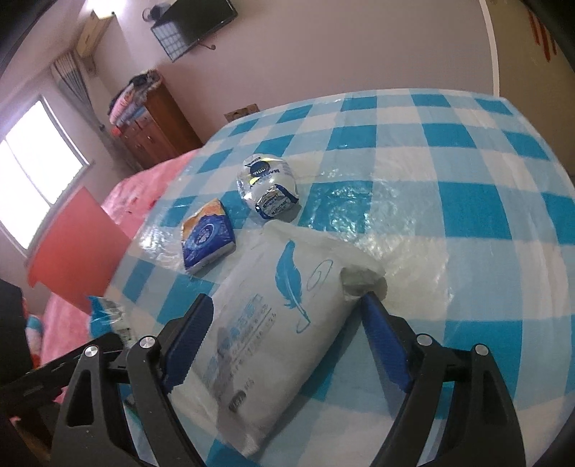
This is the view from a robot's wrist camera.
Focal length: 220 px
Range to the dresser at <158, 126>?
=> Approx. 1.520 metres.
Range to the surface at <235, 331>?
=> Approx. 0.116 metres.
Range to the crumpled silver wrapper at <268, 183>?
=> Approx. 0.187 metres.
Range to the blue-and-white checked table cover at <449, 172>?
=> Approx. 0.148 metres.
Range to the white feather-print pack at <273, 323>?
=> Approx. 0.109 metres.
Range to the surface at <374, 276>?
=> Approx. 0.113 metres.
